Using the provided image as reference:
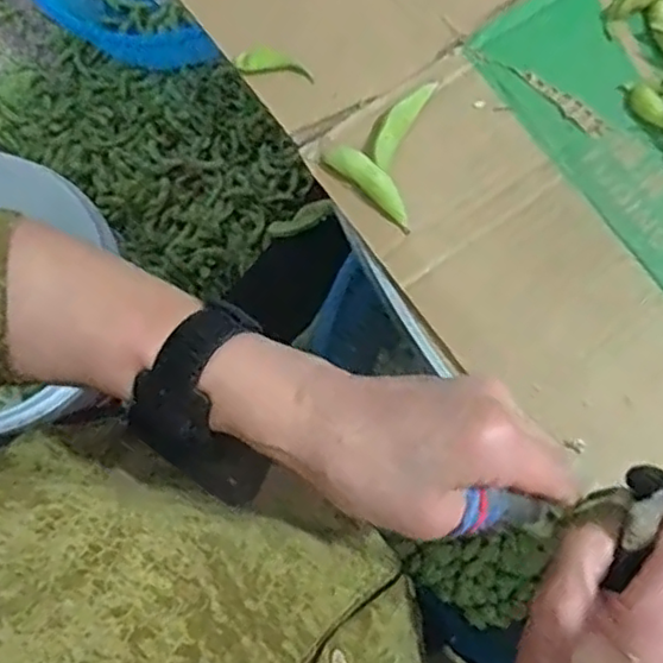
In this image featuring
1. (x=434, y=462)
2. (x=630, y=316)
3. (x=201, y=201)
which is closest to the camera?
(x=434, y=462)

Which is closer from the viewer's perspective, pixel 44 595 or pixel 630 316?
pixel 44 595

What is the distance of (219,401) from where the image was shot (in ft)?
0.991

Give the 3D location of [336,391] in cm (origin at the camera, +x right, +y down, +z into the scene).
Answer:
(0.2, 2.5, 30.2)

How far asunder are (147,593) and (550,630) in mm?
160

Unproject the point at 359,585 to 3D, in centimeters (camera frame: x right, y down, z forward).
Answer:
(1.4, 12.5, 35.6)

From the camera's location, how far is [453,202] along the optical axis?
1.346 feet

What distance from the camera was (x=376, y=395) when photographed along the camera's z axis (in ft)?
0.981

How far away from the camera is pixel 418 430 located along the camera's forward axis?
288 mm

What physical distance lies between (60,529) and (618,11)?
0.406 meters

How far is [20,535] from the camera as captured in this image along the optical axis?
0.232 metres

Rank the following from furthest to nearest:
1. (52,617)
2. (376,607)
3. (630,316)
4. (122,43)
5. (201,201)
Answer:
(122,43), (201,201), (630,316), (376,607), (52,617)

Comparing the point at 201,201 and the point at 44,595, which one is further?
the point at 201,201

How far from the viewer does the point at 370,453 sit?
28.8 cm

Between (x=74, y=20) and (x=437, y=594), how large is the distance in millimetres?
1133

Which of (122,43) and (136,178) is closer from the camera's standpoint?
(136,178)

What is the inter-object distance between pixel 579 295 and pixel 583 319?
0.045 feet

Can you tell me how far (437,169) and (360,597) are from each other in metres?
0.233

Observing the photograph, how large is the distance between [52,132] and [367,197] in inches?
38.86

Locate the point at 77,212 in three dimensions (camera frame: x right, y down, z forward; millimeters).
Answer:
(-284, -133, 846)

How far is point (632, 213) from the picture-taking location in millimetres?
408

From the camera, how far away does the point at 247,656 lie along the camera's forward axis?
0.854 feet

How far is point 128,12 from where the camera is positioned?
1.318 meters
